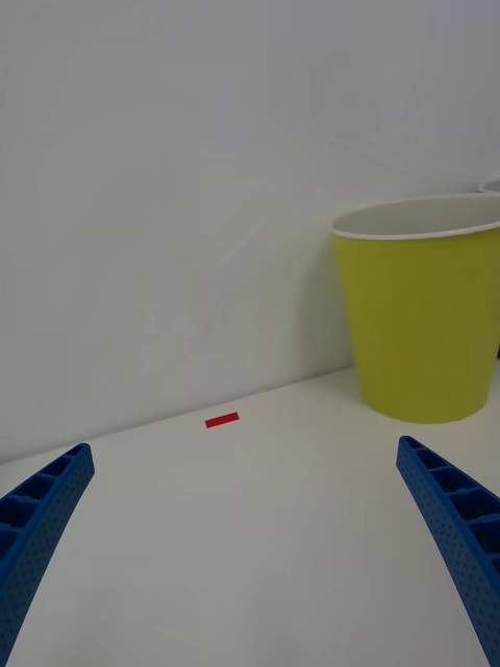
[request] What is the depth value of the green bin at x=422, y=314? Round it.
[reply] 16 inches
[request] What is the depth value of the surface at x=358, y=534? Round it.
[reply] 15 inches
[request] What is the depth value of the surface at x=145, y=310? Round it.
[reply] 21 inches
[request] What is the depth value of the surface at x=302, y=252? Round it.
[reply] 21 inches
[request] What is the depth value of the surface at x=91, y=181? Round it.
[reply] 18 inches
